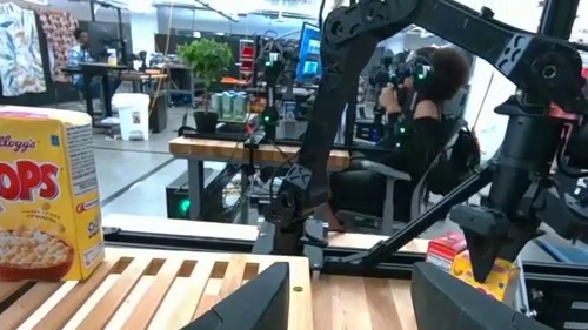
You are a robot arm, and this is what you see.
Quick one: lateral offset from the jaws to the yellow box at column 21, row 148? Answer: Left 212 millimeters
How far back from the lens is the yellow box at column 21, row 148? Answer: 253 millimeters
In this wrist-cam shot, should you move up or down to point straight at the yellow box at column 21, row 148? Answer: Up
